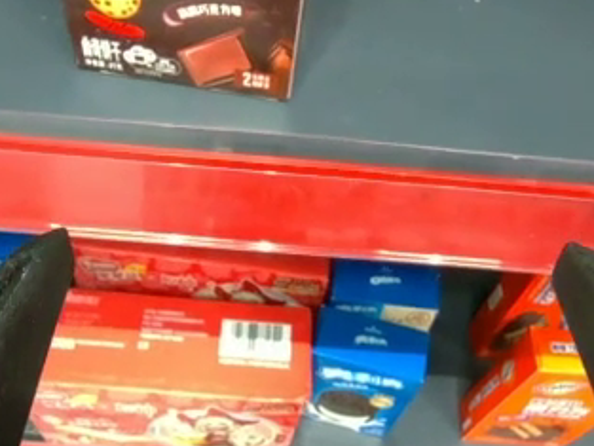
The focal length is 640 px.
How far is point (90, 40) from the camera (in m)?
0.24
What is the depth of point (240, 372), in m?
0.49
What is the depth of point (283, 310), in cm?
52.4
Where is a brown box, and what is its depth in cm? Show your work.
Location: (181, 8)
Edges: (67, 20), (298, 20)
Size in the image = 298 - 67 = 231 px
Physical size ≈ 8.7 cm
Depth = focal length × physical size / size in the image = 640 × 8.7 / 231 = 24.1 cm
